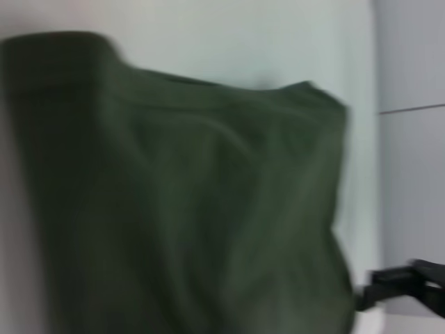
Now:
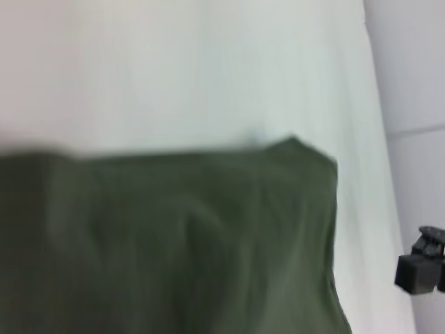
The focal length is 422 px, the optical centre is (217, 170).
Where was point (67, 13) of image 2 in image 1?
out of view
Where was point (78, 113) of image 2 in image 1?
[123, 29]
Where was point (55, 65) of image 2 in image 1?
out of view
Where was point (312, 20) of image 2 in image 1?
out of view
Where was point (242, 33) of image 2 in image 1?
out of view
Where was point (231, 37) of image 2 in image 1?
out of view
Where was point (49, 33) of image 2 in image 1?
out of view
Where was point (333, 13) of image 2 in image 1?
out of view
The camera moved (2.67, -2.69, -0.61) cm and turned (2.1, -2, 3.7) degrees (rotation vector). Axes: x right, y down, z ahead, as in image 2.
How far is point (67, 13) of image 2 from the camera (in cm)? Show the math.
Match in image 1: out of view, so can't triangulate
Depth ≈ 20.8 cm
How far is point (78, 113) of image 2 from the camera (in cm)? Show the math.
Match in image 1: (123, 29)
Lens distortion: small
With the camera's turn undone = (123, 29) rotated by (-2.1, 2, -3.7) degrees = (131, 53)
Disparity in y = 53 − 113 = -60 px
Pixels from centre = 53 − 170 = -117 px
Depth = (focal length × move down − pixels from centre × move ahead) ÷ disparity = (422 × (-2.69) − (-117) × (-0.61)) ÷ (-60) = (-1135.18 − 71.37) ÷ (-60) = -1206.55 ÷ (-60) = 20.1 cm
